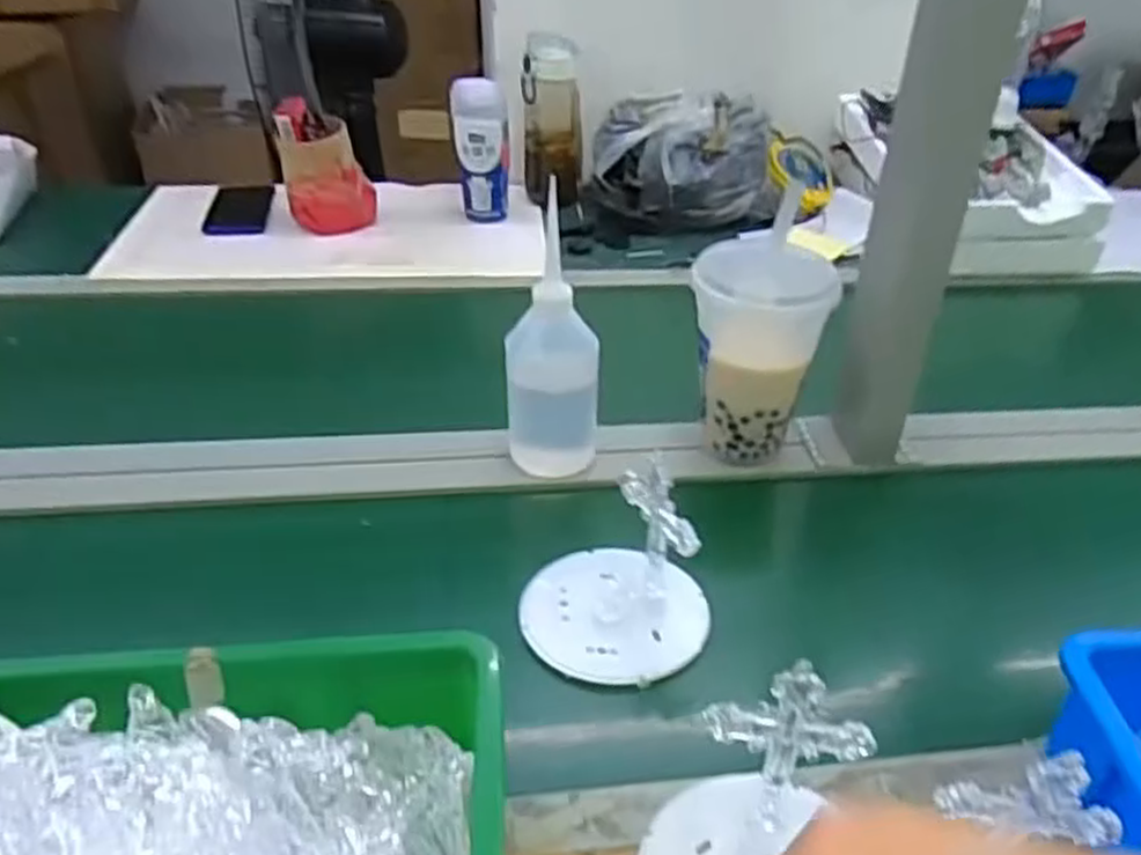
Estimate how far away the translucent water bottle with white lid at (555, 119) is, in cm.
118.1
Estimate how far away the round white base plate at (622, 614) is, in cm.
62.7
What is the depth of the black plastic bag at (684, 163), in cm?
118.5
